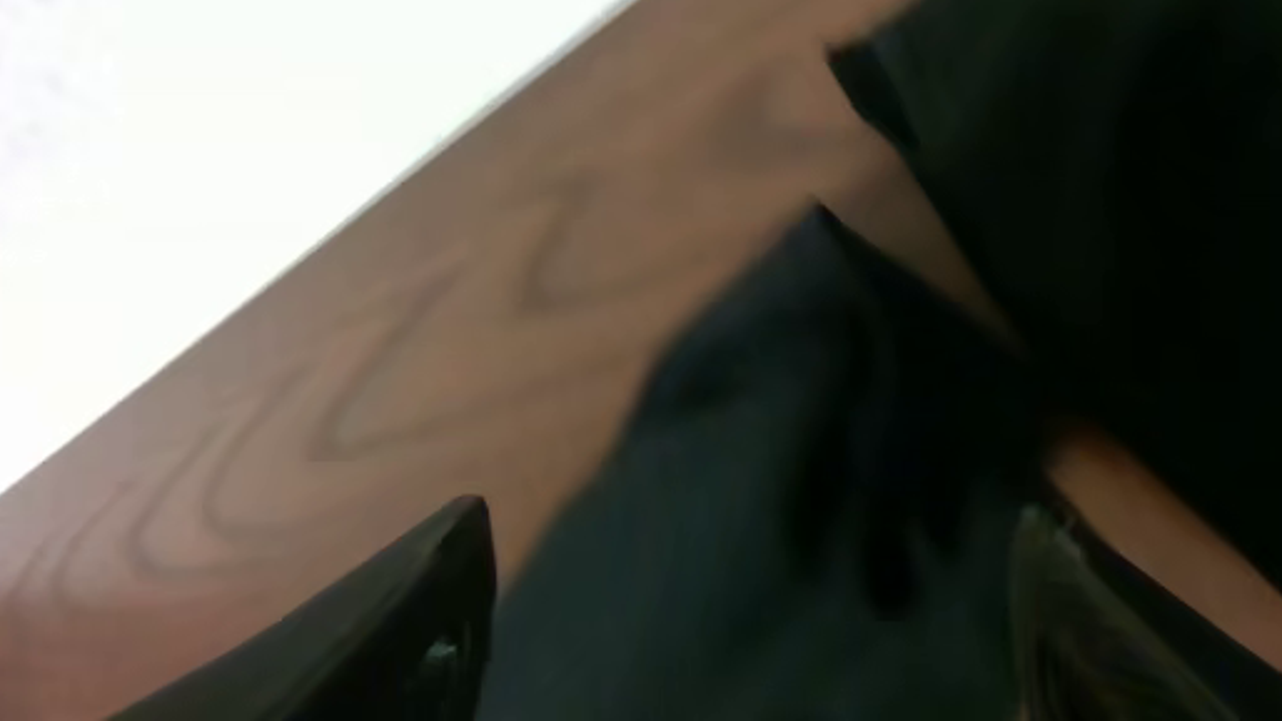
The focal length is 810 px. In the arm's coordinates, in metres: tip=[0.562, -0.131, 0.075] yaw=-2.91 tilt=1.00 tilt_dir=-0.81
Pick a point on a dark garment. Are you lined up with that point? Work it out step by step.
Dark garment: at (1213, 93)
Spot straight below the gripper: (1006, 578)
Offset right in the picture ≈ 0.051 m
Offset up in the picture ≈ 0.081 m
Picture right, in the arm's axes = (cos(yaw), sin(yaw)) = (cos(-2.91), sin(-2.91)) = (-0.973, -0.230)
Picture up, in the arm's axes = (-sin(yaw), cos(yaw)) = (0.230, -0.973)
Move = offset right × picture right + offset up × picture up = 0.051 × (-0.973, -0.230) + 0.081 × (0.230, -0.973) = (-0.031, -0.091) m
New position = tip + move = (0.562, -0.131) + (-0.031, -0.091) = (0.531, -0.222) m
Length of the move = √((-0.031)² + (-0.091)²) = 0.096 m
Lined up (within 0.02 m)? 0.096 ≥ 0.02, so no
